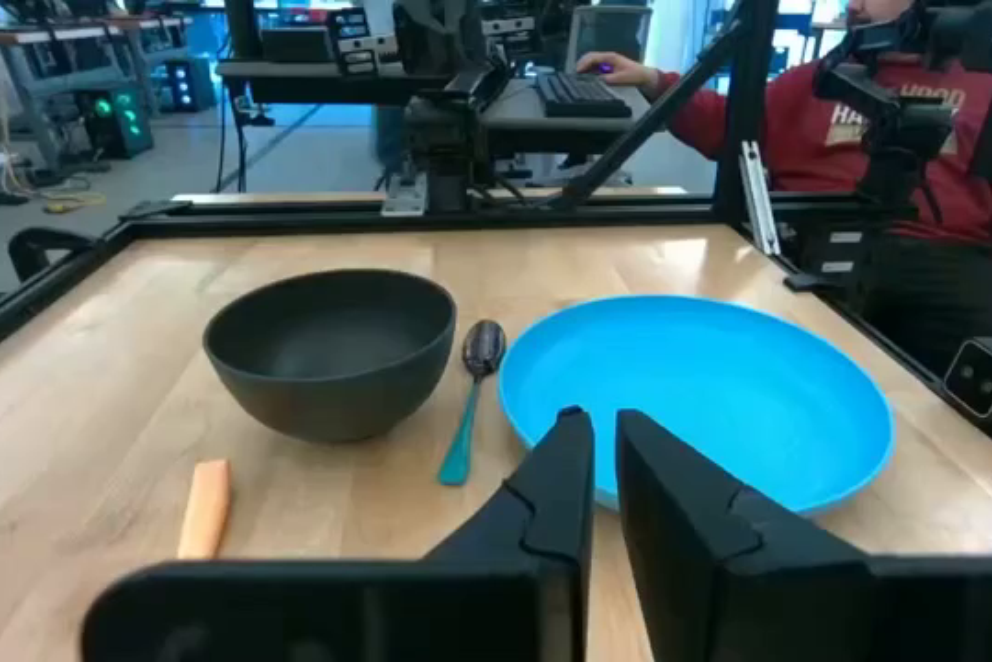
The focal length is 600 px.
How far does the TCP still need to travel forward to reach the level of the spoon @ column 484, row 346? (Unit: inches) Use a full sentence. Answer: Along the gripper's pointing direction, the spoon @ column 484, row 346 lies ahead of the fingertips by 13.1 in.
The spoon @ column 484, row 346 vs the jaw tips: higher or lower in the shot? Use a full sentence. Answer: In the shot, the spoon @ column 484, row 346 appears higher than the jaw tips.
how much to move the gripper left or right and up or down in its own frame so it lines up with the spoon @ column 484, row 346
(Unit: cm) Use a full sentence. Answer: The alignment correction needed for the spoon @ column 484, row 346 in the gripper's own frame is 6.4 cm left and 10.9 cm down.
